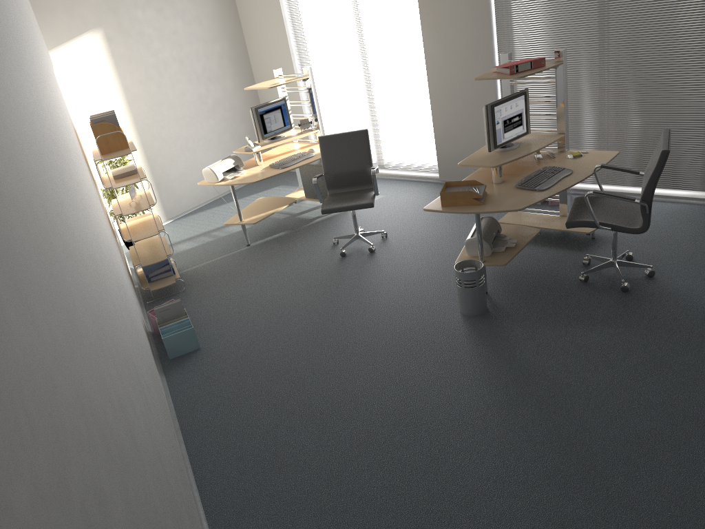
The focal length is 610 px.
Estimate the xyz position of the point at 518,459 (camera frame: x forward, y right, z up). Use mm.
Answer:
(3198, 867, -1019)

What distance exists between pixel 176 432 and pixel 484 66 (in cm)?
457

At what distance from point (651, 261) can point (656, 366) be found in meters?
1.36

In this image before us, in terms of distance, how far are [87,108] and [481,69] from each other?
4.25 meters

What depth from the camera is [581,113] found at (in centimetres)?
586

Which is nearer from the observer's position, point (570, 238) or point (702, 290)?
point (702, 290)

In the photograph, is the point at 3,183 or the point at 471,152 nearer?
the point at 3,183

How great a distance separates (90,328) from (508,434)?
246 centimetres

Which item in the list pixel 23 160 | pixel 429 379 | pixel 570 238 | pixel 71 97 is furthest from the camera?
pixel 71 97

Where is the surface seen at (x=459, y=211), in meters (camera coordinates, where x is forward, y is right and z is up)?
(4.41, 0.77, 0.38)

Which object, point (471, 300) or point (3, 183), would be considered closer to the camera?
point (3, 183)

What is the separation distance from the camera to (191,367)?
4556 millimetres

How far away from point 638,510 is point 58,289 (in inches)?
105

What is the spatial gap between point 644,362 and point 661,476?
2.99 feet

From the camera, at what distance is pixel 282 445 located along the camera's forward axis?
3.61 metres

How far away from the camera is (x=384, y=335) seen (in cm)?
448

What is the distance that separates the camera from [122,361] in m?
2.17

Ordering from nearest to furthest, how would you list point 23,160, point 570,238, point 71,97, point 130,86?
1. point 23,160
2. point 570,238
3. point 71,97
4. point 130,86

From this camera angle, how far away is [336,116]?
7855mm

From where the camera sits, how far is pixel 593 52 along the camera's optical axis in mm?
5548

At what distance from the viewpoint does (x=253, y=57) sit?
26.9 ft

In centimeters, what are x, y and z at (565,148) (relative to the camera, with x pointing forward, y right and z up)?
(514, 179, 98)

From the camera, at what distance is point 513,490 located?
9.93 feet
